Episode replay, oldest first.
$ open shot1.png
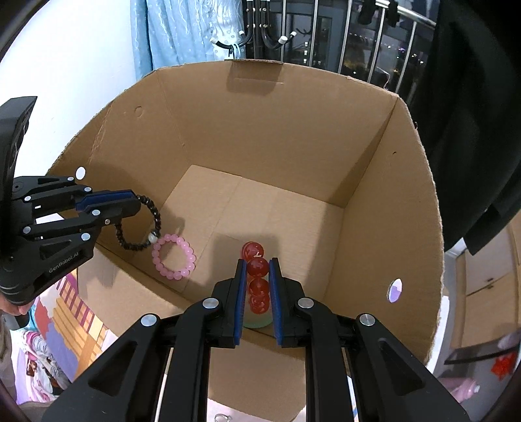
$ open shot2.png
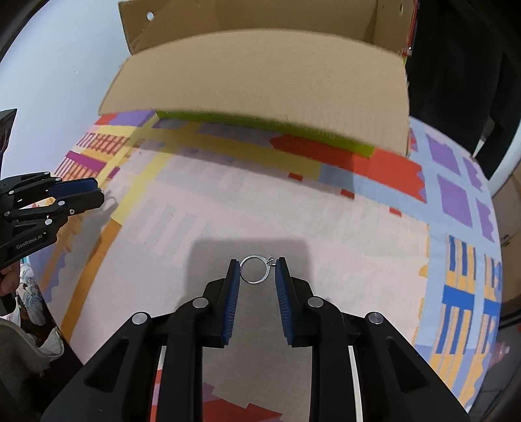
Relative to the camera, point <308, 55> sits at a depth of 10 centimeters.
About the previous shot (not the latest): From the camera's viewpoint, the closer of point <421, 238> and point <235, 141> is point <421, 238>.
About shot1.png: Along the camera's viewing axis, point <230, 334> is 6 centimeters out.
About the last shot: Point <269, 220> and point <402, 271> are 12 centimeters apart.
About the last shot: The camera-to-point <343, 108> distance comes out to 10 centimeters.
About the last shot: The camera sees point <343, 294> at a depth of 13 centimeters.
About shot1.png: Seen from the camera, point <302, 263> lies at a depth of 27 centimeters.
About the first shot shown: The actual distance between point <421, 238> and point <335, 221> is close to 22 centimeters.
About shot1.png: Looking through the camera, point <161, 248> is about 29 centimeters away.
